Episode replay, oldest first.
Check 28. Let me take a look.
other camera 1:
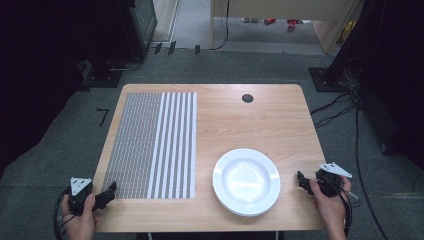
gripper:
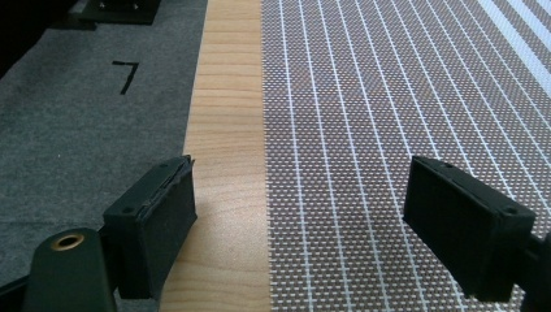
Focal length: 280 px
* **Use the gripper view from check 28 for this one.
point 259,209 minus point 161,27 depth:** -1054 millimetres.
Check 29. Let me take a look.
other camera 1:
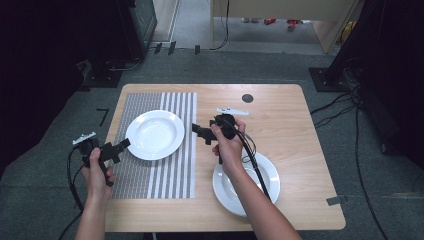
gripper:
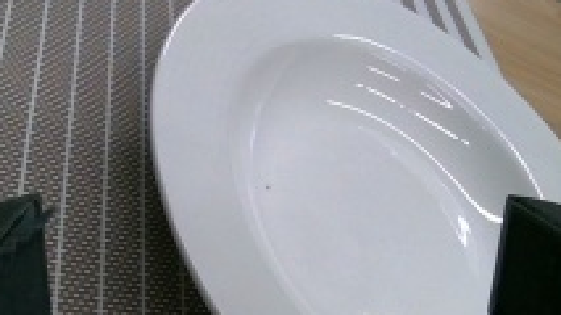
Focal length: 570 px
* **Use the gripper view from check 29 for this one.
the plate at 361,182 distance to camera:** 243 millimetres.
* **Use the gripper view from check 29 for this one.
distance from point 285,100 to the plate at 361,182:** 49 millimetres.
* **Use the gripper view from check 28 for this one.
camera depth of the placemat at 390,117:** 136 millimetres.
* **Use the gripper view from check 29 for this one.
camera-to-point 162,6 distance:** 244 millimetres.
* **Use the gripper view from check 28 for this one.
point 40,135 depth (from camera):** 862 millimetres.
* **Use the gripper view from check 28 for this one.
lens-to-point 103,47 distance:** 1081 millimetres.
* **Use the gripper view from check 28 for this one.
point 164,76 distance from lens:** 1024 millimetres.
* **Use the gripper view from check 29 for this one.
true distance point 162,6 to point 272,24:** 56 millimetres.
